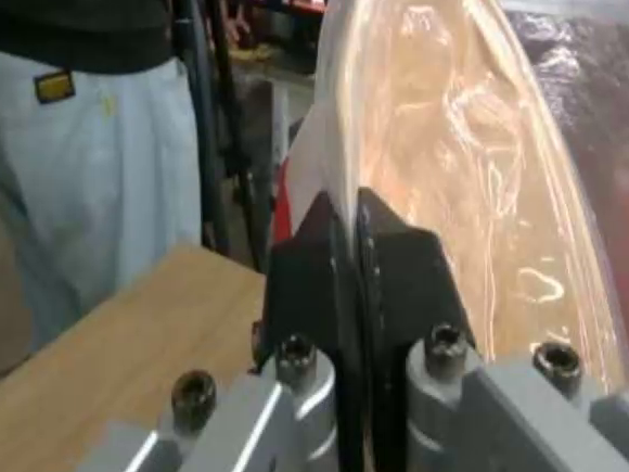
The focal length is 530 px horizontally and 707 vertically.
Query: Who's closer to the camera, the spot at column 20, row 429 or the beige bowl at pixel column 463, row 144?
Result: The beige bowl at pixel column 463, row 144
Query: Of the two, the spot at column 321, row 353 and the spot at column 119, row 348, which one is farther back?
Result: The spot at column 119, row 348
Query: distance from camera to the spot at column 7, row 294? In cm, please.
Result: 200 cm
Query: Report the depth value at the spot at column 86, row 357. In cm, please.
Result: 50 cm
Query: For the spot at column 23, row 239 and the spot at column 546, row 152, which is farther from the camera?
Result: The spot at column 23, row 239
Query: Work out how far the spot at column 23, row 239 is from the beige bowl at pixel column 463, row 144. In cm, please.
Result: 78 cm
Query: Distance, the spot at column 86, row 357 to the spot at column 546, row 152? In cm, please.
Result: 44 cm
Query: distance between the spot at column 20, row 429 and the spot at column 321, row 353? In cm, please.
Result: 43 cm
